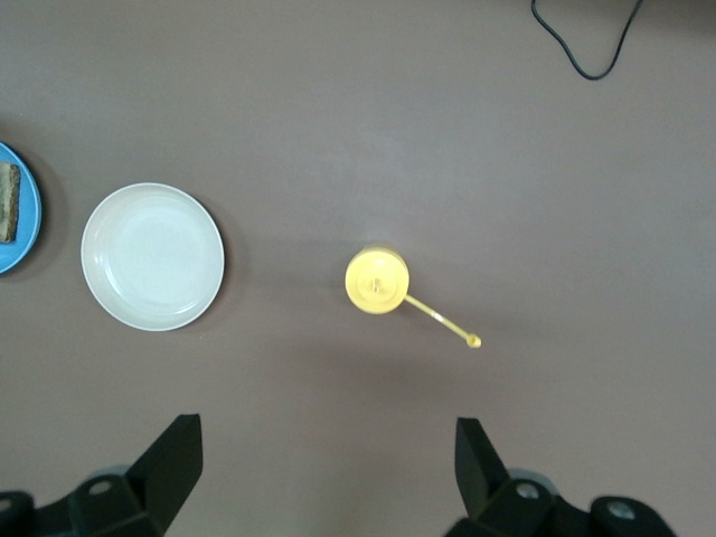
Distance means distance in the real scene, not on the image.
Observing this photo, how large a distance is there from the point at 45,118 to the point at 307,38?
0.376 meters

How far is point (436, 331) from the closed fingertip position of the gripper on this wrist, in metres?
0.436

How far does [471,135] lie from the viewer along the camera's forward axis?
0.554 meters

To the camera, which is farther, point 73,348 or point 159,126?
point 73,348

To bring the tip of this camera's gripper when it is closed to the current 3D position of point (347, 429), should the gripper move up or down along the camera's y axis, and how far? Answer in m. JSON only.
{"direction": "down", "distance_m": 0.164}

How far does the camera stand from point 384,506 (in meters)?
0.618

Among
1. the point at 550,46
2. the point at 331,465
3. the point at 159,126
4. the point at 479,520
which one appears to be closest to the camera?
the point at 479,520

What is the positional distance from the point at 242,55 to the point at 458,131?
0.298 metres

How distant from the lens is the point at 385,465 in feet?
2.004

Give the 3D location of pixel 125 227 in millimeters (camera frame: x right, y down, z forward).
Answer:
(-322, -59, 589)

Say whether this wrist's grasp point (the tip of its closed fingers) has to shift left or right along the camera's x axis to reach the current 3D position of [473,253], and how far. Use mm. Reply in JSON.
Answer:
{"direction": "right", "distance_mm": 160}

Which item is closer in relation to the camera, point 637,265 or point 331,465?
point 637,265

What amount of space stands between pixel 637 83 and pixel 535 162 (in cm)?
15.5

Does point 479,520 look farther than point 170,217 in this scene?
No

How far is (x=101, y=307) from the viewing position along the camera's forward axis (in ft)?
2.010

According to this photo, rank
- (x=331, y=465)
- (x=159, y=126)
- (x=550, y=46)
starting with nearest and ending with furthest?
(x=550, y=46) < (x=159, y=126) < (x=331, y=465)

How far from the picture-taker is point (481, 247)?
1.865 feet

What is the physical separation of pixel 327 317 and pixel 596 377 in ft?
1.221

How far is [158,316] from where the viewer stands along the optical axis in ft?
1.953

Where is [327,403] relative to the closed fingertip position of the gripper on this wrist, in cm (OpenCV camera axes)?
(-3.6, 12.6, 44.2)

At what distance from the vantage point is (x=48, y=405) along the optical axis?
0.634 metres

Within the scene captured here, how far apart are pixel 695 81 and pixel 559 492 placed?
565 millimetres

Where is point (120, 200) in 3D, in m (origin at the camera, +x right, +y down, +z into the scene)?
(-0.322, -0.093, 0.575)

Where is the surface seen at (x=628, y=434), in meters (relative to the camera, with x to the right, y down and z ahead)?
(0.364, 0.224, 0.583)

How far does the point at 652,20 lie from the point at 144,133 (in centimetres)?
66.3

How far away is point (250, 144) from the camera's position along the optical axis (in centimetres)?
57.4

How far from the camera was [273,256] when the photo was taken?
1.928 feet
